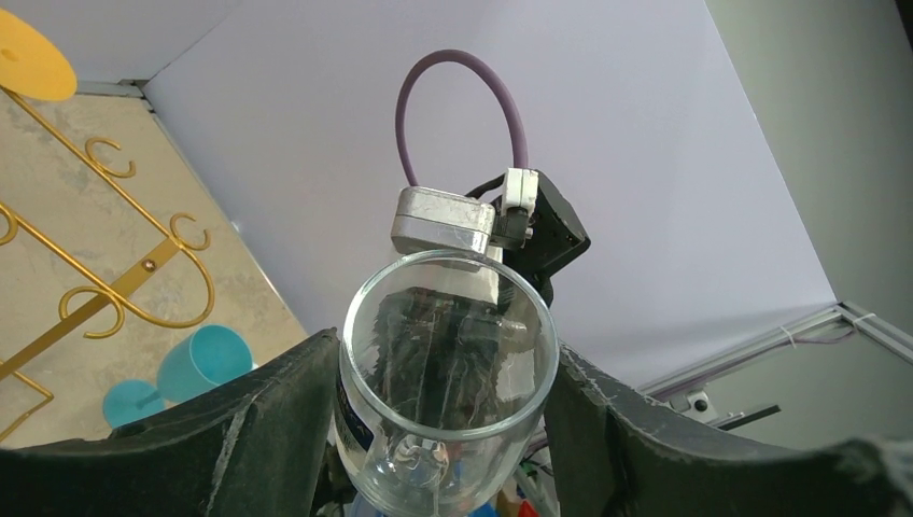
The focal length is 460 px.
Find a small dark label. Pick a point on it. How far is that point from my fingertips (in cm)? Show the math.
Where the fingertips would meet: pixel (438, 338), depth ~ 14.8 cm
Small dark label: pixel (347, 417), depth ~ 10.8 cm
Forward = object depth - fingertip depth = 10.8 - 14.8 = -4.0 cm
Right of the fingertips ~ -1.9 cm
Down from the fingertips ~ 1.2 cm
Total distance = sqrt(forward**2 + right**2 + down**2) = sqrt((-4.0)**2 + (-1.9)**2 + 1.2**2) = 4.6 cm
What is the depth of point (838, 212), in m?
1.84
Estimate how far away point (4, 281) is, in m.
0.54
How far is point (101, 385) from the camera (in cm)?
57.2
